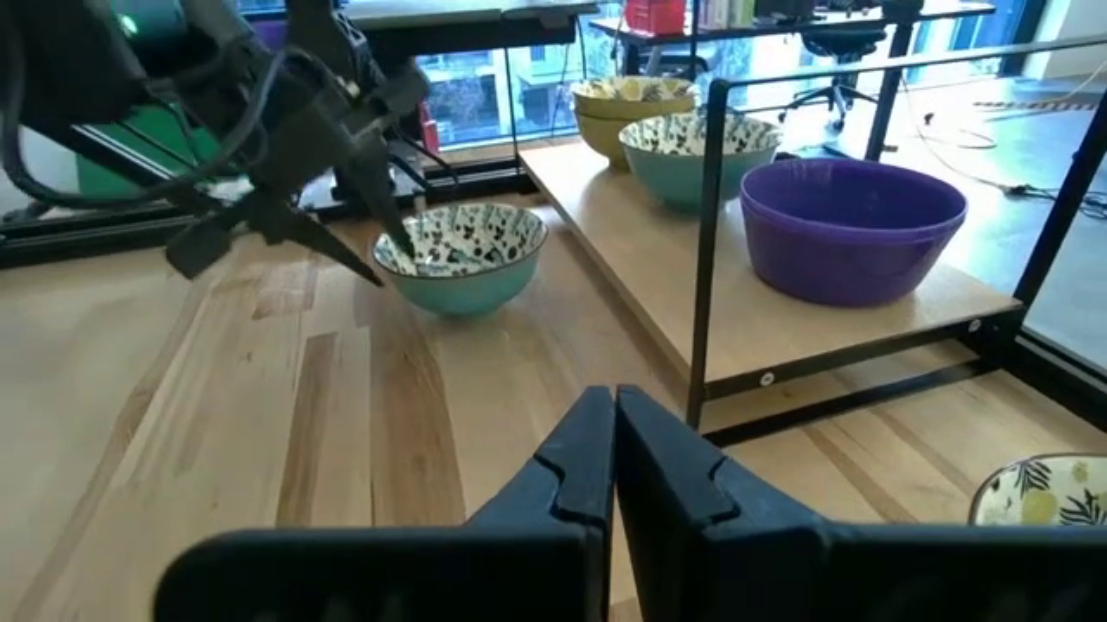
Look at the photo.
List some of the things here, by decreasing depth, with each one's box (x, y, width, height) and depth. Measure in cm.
yellow bowl: [573, 76, 122, 45]; 52.5 cm
yellow bowl: [576, 112, 55, 57]; 49.0 cm
teal patterned bowl: [374, 204, 174, 112]; 43.3 cm
teal patterned bowl: [619, 111, 163, 103]; 37.7 cm
black metal shelf rack: [685, 35, 422, 411]; 31.6 cm
purple bowl: [742, 159, 225, 149]; 28.3 cm
lemon patterned bowl: [969, 454, 138, 71]; 20.0 cm

